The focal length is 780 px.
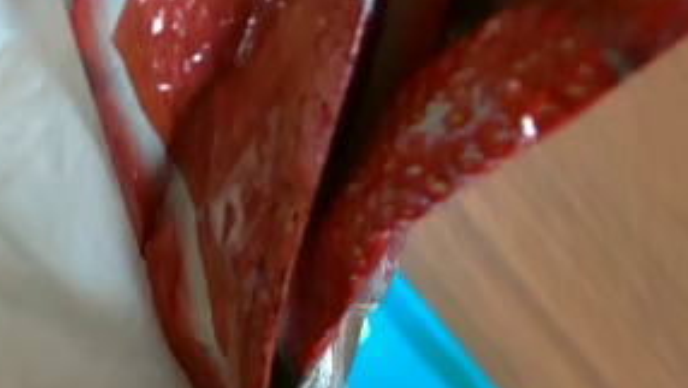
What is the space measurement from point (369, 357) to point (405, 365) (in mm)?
19

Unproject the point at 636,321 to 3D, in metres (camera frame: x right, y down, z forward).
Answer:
(0.145, 0.064, 0.421)

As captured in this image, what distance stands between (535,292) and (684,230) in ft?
0.296

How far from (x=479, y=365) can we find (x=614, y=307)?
0.258 feet

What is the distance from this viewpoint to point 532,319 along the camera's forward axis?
39.6 cm

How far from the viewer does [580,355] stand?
412 millimetres

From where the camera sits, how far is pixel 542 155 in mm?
382

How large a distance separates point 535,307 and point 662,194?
0.088m

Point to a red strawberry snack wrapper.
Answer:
(282, 83)

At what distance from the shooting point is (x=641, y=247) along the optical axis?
41.4 cm

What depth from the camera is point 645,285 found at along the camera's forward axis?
0.419m

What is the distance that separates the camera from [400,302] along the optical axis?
34.6cm

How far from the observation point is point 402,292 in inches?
13.51

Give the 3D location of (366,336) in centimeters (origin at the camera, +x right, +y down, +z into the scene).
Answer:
(0.9, 6.3, 35.6)

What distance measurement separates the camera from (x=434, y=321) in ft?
1.161
